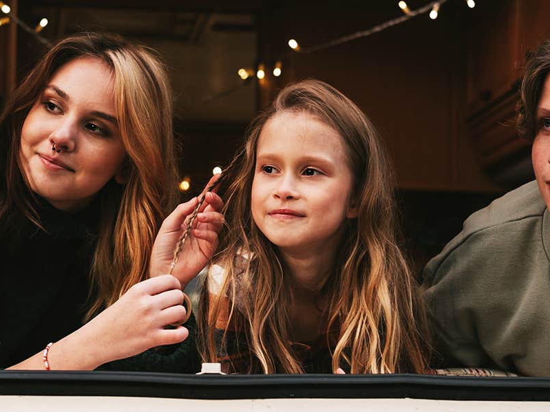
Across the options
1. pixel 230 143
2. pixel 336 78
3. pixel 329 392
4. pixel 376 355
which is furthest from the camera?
pixel 230 143

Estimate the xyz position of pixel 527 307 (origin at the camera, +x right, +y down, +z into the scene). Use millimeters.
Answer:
(411, 165, 1464)

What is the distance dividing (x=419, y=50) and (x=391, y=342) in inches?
91.2

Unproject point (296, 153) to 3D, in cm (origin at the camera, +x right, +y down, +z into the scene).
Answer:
(3, -8, 140)

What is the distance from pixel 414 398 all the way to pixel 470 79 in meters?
2.68

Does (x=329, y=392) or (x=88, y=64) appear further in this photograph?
(x=88, y=64)

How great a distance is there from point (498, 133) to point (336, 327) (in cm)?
185

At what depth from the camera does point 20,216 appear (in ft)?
4.94

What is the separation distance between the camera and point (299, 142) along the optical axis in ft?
4.63

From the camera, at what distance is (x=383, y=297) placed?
4.63 feet

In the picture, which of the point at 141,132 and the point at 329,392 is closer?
the point at 329,392

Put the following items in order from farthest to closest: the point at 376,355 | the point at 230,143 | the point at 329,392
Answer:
the point at 230,143 → the point at 376,355 → the point at 329,392

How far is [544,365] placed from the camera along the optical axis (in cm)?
147

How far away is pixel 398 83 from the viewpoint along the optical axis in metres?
3.49

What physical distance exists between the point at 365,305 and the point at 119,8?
7.97 ft

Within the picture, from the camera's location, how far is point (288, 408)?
2.92 ft

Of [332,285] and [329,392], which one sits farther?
[332,285]

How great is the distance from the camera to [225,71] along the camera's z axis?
15.5 feet

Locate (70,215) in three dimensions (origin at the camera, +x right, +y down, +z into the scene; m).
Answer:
(-0.35, 0.02, 1.58)

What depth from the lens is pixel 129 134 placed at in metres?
1.51

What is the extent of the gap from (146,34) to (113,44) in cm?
273

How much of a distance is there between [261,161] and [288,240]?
0.14m

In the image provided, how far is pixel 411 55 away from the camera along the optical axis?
3507 mm
